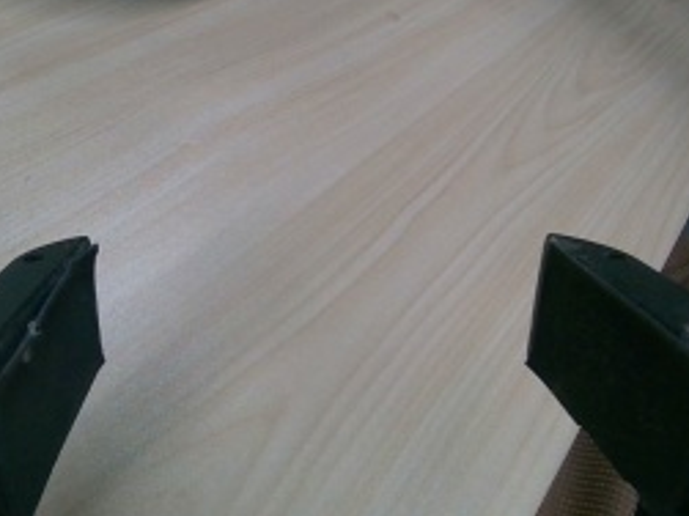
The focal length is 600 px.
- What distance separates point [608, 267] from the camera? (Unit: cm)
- About 9.0 centimeters.
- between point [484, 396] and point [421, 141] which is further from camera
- Point [421, 141].
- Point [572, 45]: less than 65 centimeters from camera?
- Yep.
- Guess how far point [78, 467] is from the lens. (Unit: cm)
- About 12.9 centimeters.
